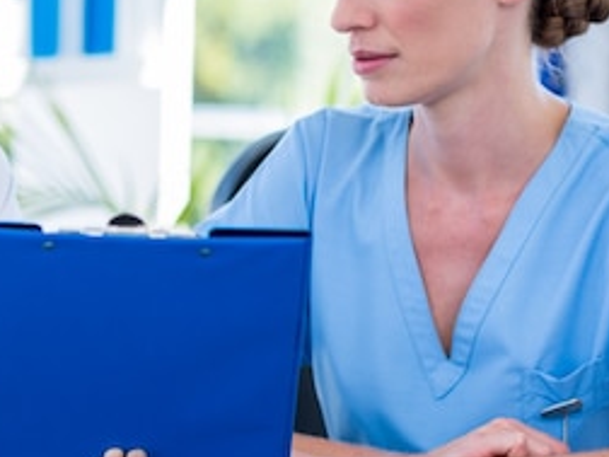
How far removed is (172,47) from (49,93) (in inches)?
8.2

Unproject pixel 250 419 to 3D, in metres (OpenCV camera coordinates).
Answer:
(-0.04, 0.13, 1.60)

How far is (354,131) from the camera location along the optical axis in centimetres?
216

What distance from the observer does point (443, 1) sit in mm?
1979

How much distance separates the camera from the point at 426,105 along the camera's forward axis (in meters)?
2.07

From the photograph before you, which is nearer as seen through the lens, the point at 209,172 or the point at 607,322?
the point at 607,322

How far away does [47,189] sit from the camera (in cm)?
330

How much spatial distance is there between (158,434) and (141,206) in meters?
1.75

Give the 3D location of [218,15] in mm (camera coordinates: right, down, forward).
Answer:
(-214, -530, 5604)

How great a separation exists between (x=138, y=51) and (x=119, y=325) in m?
1.81

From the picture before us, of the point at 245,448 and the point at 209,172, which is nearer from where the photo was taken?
the point at 245,448

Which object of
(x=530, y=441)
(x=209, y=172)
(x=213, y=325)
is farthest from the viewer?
(x=209, y=172)

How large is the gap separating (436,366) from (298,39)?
3576mm

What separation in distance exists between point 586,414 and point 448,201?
243 mm

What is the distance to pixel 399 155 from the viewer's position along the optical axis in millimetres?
2109

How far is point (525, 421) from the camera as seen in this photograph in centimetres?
199

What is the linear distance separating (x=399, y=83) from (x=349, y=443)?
1.04 feet

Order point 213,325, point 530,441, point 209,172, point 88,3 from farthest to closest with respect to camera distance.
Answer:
1. point 209,172
2. point 88,3
3. point 530,441
4. point 213,325

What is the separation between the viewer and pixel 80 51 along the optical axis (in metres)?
3.24

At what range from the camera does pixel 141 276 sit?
4.97ft

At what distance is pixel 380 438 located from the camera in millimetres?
2036

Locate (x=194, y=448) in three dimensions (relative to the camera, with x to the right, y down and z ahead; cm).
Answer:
(-8, 16, 162)

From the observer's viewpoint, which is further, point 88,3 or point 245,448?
point 88,3
